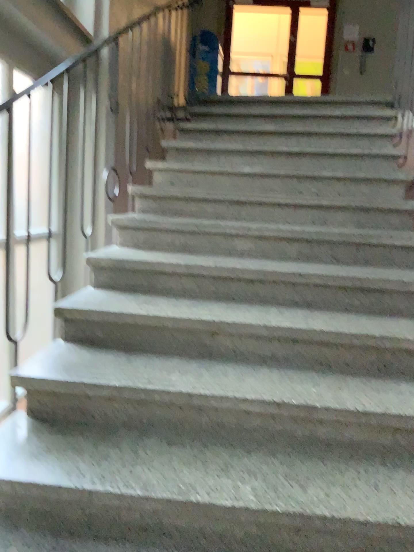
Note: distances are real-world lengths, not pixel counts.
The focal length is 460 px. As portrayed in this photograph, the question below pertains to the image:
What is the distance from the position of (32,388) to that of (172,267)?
79 centimetres

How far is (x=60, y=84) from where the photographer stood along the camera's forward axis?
2.60 meters

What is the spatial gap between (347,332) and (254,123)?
7.67ft

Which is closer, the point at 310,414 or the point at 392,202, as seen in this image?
the point at 310,414

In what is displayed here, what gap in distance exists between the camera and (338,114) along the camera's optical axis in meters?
3.67

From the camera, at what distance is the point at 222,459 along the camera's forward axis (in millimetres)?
1411

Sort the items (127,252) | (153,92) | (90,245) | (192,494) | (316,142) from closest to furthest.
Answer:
(192,494)
(127,252)
(90,245)
(153,92)
(316,142)

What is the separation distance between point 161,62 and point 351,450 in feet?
8.52

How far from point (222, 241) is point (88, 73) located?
1370 millimetres

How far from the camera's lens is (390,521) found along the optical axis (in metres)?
1.18

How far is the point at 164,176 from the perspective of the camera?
9.63 ft

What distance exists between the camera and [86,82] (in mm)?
2781

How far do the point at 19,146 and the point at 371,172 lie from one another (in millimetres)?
2077

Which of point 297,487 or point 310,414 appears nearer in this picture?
point 297,487

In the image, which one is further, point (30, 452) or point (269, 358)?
point (269, 358)

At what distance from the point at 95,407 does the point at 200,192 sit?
162 centimetres

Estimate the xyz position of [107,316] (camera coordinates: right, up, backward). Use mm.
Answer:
(-390, -187, -1827)

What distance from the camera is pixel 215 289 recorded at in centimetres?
204

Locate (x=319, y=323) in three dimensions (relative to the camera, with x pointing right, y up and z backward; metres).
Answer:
(0.45, -0.21, -1.83)

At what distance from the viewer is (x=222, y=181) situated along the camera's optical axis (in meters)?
2.91

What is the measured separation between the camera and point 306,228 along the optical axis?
7.76 ft

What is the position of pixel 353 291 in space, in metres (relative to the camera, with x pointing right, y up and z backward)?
(0.65, -0.09, -2.03)

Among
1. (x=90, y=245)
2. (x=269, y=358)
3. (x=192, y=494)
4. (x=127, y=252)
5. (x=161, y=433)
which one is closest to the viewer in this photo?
(x=192, y=494)
